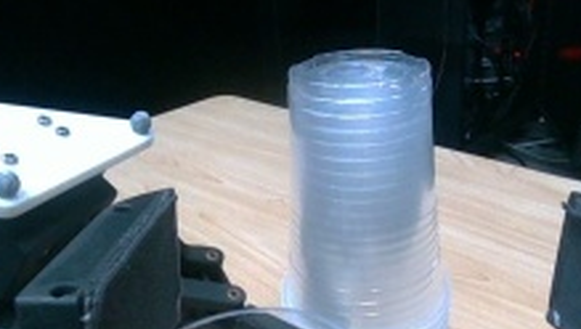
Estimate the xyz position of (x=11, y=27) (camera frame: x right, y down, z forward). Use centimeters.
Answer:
(-52.0, -25.4, 111.3)

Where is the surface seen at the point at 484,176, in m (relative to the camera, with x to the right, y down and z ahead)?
(0.182, 0.012, 0.536)

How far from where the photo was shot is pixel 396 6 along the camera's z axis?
1.606 metres

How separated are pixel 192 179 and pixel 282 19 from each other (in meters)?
1.096

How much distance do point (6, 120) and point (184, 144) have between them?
502mm

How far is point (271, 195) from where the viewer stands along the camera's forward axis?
0.534 m

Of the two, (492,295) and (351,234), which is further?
(492,295)

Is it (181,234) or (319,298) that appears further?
(181,234)

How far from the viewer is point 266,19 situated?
1.592 m

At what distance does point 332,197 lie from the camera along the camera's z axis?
19.6cm

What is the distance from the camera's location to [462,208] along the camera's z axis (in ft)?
1.580

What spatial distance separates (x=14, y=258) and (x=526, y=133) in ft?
7.143

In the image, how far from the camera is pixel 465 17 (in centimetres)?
158.6

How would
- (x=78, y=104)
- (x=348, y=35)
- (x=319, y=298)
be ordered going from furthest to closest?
(x=348, y=35) → (x=78, y=104) → (x=319, y=298)

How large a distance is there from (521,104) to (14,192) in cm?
212.0

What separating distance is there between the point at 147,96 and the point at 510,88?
1.244 m

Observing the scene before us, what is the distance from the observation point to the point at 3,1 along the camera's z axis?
43.13 inches

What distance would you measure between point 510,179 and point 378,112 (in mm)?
388

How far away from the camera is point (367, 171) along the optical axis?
189 millimetres

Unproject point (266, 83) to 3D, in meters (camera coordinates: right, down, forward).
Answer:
(-0.065, -0.224, 1.637)

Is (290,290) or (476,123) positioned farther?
(476,123)

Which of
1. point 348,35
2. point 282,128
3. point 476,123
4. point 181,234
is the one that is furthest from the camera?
point 476,123

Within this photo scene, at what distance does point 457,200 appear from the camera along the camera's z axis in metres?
0.496
